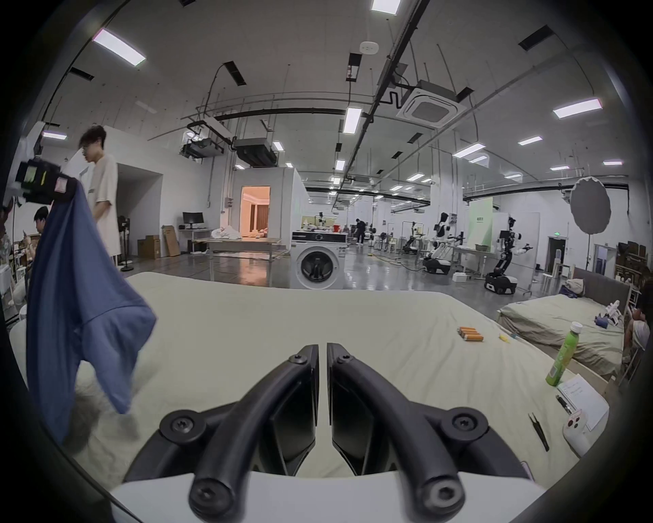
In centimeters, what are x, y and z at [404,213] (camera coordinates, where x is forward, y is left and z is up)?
(759.0, -328.1, 203.7)

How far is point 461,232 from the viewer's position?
5.677 m

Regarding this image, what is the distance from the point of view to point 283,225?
6.682m

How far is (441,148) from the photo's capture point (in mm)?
5513

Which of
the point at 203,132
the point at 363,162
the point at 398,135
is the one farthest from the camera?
the point at 363,162

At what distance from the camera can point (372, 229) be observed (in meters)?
7.401

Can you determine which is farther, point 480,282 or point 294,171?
point 294,171

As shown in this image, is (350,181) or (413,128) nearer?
(413,128)

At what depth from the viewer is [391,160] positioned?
8246 mm

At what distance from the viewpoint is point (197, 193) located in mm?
5289

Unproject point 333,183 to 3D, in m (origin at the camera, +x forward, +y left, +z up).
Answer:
(8.407, -0.304, 3.602)

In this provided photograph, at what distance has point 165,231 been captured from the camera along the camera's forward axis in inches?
158.37

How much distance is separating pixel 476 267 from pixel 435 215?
8.343ft

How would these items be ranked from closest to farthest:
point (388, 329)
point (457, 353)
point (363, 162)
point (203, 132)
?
point (457, 353) → point (388, 329) → point (203, 132) → point (363, 162)

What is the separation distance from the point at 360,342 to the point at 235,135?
7324 millimetres

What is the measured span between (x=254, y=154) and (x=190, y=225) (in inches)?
118.24

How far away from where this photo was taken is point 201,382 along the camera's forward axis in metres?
0.299

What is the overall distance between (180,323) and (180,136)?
780.0 cm

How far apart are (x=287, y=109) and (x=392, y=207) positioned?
18.432 feet

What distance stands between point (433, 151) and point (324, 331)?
25.957ft

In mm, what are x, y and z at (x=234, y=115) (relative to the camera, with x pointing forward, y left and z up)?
(3478, 2239, 3550)

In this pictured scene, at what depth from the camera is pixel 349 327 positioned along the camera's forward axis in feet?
2.017
